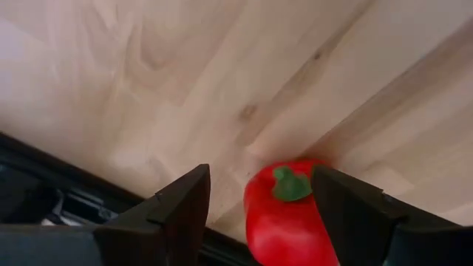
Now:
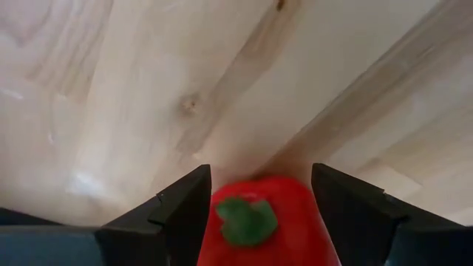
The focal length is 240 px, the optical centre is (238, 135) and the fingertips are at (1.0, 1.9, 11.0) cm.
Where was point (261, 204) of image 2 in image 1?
[302, 176]
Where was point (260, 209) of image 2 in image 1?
[301, 179]
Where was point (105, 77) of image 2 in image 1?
[199, 91]
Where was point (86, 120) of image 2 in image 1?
[178, 117]
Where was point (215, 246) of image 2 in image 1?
[267, 200]
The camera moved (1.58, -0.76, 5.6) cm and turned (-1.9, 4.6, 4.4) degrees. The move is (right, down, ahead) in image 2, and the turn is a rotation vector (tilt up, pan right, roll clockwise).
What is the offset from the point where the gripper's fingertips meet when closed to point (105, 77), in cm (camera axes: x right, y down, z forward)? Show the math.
In image 1: (199, 91)
Lens distortion: small
Corrected for the turn = (199, 91) rotated by (1.9, -4.6, -4.4) degrees = (175, 86)
Disparity in x = 175 - 105 = 70 px
Pixels from centre = 175 - 238 = -63 px
Depth = (focal length * move right - pixels from centre * move ahead) / disparity = (240 * 1.58 - (-63) * 5.6) / 70 = (379.2 - (-352.8)) / 70 = 732 / 70 = 10.5 cm
Right of the camera = (x - centre x) * depth / focal length = (105 - 238) * 10.5 / 240 = -5.8 cm
Down from the camera = (y - centre y) * depth / focal length = (77 - 135) * 10.5 / 240 = -2.5 cm
Offset = (right, down, depth) - fingertips = (-5.8, -2.5, 10.5) - (1.0, 1.9, 11.0) = (-6.8, -4.4, -0.5) cm
Between the fingers? no
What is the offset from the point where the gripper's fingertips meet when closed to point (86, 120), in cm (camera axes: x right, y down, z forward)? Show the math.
In image 1: (178, 117)
Lens distortion: small
Corrected for the turn = (178, 117) rotated by (1.9, -4.6, -4.4) degrees = (155, 114)
Disparity in x = 155 - 86 = 69 px
Pixels from centre = 155 - 238 = -83 px
Depth = (focal length * move right - pixels from centre * move ahead) / disparity = (240 * 1.58 - (-83) * 5.6) / 69 = (379.2 - (-464.8)) / 69 = 844 / 69 = 12.2 cm
Right of the camera = (x - centre x) * depth / focal length = (86 - 238) * 12.2 / 240 = -7.7 cm
Down from the camera = (y - centre y) * depth / focal length = (120 - 135) * 12.2 / 240 = -0.8 cm
Offset = (right, down, depth) - fingertips = (-7.7, -0.8, 12.2) - (1.0, 1.9, 11.0) = (-8.7, -2.7, 1.2) cm
Between the fingers? no
